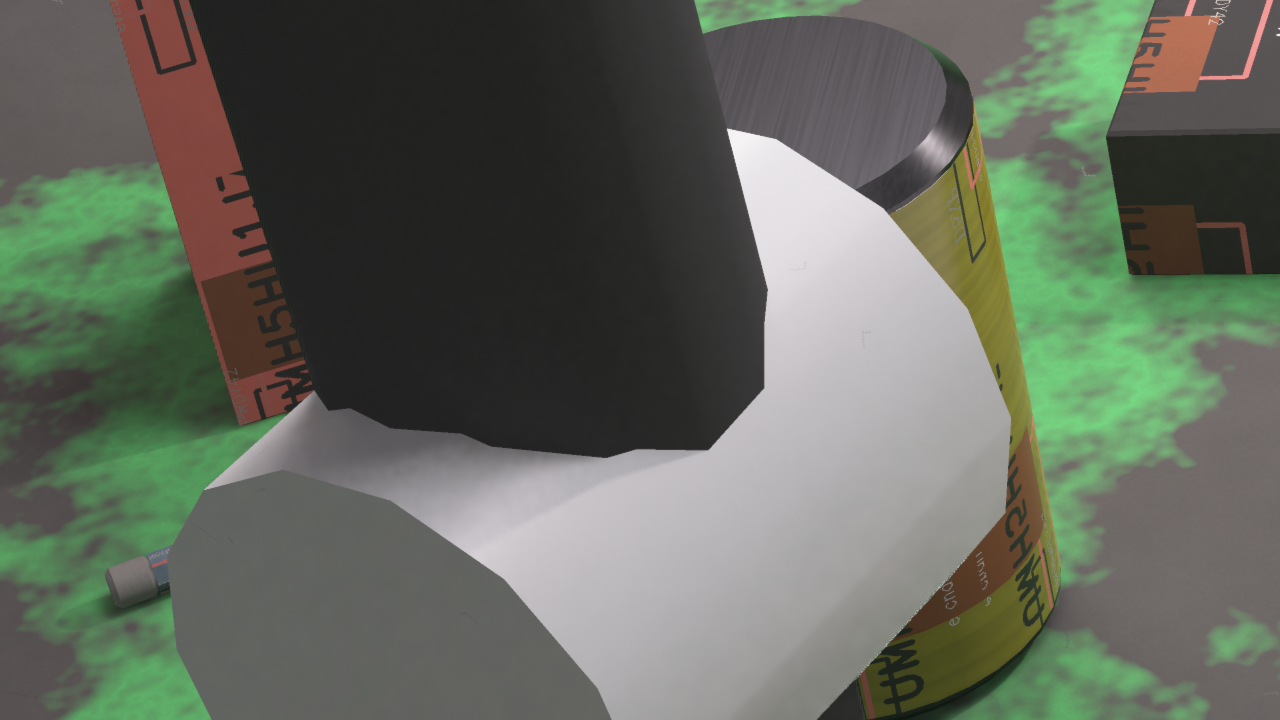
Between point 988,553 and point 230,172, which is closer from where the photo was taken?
point 988,553

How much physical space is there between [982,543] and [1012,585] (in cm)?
1.4

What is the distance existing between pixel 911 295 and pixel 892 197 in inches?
5.15

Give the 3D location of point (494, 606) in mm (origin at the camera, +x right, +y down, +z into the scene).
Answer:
(-19, 32, 596)

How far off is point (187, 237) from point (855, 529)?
0.322 m

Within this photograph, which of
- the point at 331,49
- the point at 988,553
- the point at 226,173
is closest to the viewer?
the point at 331,49

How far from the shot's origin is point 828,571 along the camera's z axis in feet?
2.053

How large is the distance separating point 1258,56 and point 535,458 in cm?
35.5

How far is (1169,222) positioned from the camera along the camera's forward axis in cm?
92.0

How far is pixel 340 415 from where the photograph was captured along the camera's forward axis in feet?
2.018

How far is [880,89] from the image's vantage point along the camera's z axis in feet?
2.610

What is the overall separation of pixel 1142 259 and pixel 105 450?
216 millimetres

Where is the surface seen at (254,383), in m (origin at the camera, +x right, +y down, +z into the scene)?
(-0.079, 0.005, 0.946)

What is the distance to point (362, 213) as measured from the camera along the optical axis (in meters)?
0.589

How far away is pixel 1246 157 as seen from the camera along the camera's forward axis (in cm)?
90.6

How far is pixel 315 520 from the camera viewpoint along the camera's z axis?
0.609 metres

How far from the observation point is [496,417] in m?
0.603

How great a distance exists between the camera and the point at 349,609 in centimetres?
61.6

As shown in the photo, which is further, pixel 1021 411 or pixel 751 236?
pixel 1021 411

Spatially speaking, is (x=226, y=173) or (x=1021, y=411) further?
(x=226, y=173)

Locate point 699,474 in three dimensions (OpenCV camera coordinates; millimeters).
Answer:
(8, 15, 613)

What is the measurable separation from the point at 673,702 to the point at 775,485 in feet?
0.114

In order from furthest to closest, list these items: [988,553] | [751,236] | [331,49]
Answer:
[988,553] > [751,236] > [331,49]
